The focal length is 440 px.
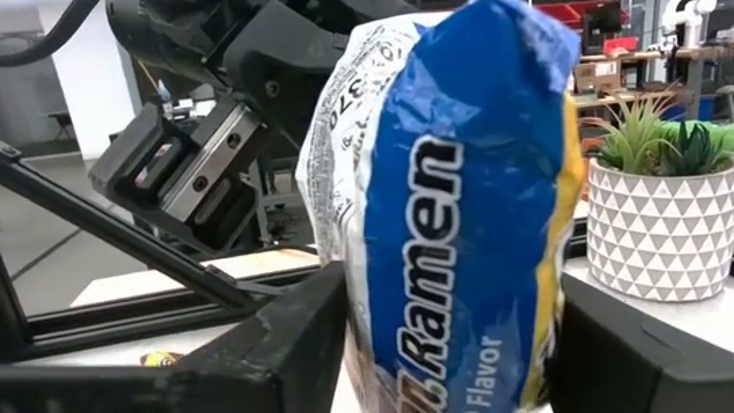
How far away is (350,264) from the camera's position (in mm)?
82

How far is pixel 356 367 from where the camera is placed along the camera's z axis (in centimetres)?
9.2

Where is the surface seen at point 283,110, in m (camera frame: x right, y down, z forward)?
(-0.030, -0.035, 0.159)

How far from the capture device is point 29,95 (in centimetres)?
465.4

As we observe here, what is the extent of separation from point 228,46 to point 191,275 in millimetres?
345

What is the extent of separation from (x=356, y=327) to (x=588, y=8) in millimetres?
4825

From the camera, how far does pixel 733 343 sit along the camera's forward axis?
0.34m

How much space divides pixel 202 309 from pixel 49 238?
3682 mm

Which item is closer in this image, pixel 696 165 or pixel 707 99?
pixel 696 165

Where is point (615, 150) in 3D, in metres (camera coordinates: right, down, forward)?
(0.242, -0.054, 0.413)

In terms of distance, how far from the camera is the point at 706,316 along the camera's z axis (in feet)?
1.22

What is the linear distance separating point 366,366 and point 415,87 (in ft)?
0.18

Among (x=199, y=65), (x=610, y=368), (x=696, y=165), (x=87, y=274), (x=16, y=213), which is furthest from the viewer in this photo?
(x=16, y=213)

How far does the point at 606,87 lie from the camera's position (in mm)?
3178

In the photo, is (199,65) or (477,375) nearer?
(477,375)

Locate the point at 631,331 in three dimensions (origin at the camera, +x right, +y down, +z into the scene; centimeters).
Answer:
(4.1, 1.9, 6.6)

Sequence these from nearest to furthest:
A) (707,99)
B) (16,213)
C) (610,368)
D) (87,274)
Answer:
(610,368)
(87,274)
(707,99)
(16,213)

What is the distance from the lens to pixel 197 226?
0.550 ft

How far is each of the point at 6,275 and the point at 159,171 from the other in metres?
0.38

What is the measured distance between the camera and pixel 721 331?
0.35 m

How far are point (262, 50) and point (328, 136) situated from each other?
6.6cm

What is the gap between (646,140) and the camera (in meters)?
0.38

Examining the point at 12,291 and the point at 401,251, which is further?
the point at 12,291
